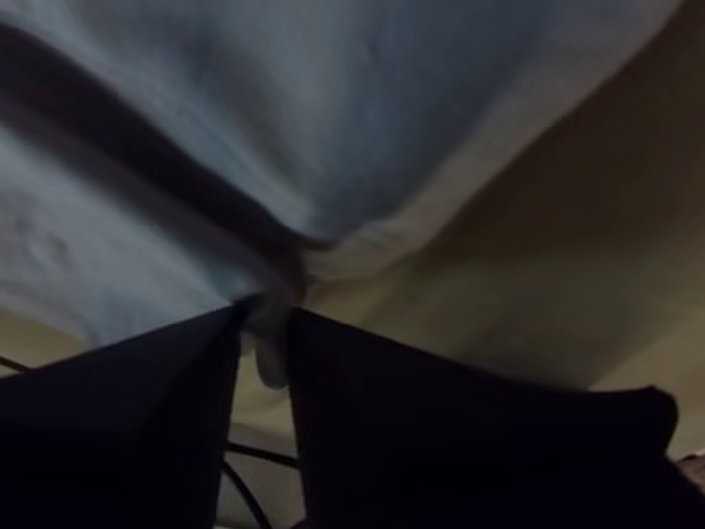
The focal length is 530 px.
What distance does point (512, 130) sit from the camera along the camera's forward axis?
72mm

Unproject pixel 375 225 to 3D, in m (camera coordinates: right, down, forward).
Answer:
(0.004, -0.006, 0.089)

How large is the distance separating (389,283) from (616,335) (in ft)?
0.286

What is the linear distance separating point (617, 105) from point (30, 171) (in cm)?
11.1

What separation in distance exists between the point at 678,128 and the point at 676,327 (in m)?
0.098

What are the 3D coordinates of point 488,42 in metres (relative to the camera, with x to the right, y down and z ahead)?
(0.018, -0.027, 0.061)

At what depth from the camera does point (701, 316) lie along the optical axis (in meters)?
0.156

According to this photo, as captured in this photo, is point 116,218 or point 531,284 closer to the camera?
point 116,218

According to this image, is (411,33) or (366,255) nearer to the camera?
(411,33)

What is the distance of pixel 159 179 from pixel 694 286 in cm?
15.2

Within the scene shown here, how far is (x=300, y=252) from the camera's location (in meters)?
0.103

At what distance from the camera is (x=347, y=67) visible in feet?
0.219

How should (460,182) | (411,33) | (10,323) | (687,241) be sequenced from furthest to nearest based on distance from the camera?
(10,323) > (687,241) > (460,182) > (411,33)

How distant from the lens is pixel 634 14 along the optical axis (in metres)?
0.056

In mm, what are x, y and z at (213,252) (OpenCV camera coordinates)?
(-27, -2, 100)

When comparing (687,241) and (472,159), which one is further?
(687,241)

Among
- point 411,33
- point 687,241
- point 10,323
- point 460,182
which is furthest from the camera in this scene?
point 10,323

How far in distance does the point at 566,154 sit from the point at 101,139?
0.088 metres

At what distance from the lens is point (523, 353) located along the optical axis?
17.1cm

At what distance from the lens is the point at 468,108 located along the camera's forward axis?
0.226ft

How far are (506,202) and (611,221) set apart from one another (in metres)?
0.029

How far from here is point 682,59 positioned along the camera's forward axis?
0.255 feet

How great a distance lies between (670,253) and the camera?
0.411ft
